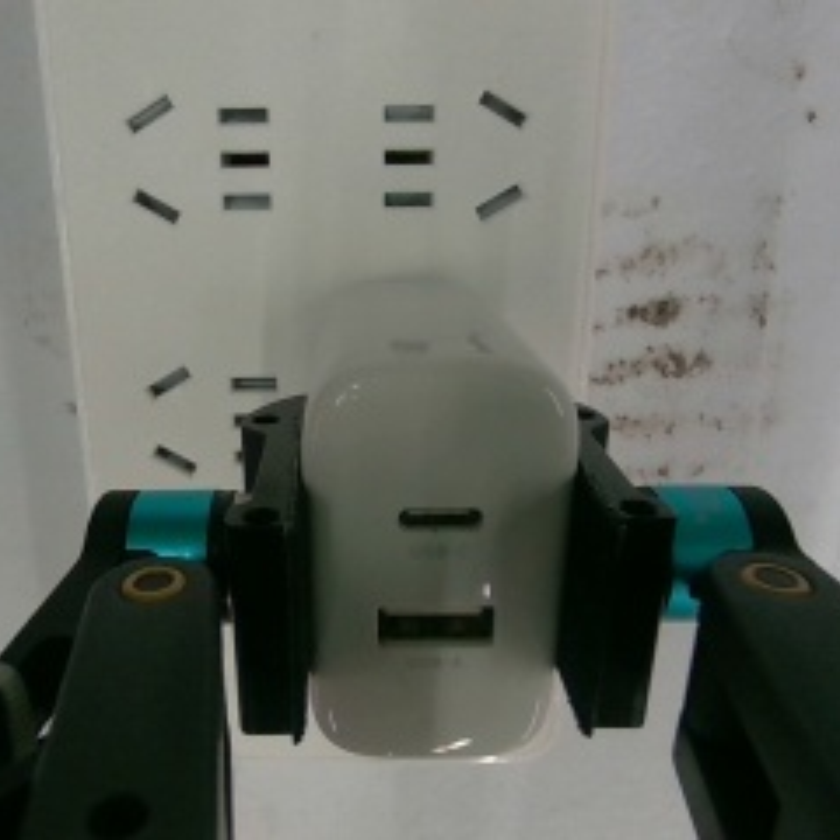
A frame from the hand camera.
Not the length, the width: how wide is the white charger block near (439,418)? It measures about 2.9 centimeters.
the depth at the white charger block near (439,418)? 8.2 centimeters.
How long is the white charger block near (439,418) in actual size? Around 6.9 centimeters long.
